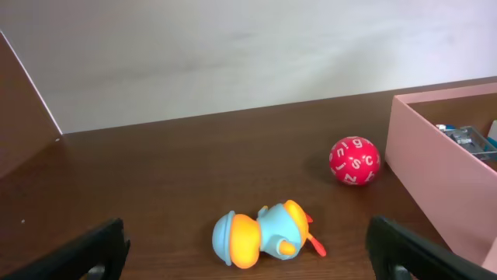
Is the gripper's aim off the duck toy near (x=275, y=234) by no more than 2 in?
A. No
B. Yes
A
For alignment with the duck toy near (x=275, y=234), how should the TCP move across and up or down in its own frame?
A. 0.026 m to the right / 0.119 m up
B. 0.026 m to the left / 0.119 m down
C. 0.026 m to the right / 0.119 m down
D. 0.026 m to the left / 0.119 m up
C
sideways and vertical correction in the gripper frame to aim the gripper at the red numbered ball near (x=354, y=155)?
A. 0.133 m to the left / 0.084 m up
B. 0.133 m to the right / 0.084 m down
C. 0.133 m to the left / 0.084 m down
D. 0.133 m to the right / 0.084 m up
B
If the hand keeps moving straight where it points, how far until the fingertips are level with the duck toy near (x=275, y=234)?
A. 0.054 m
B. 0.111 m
B
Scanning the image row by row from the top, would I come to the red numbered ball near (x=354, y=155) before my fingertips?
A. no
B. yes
B
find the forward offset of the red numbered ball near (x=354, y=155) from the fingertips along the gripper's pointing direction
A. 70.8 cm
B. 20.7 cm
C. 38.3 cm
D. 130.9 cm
B
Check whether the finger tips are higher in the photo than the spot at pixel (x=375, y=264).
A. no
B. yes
B
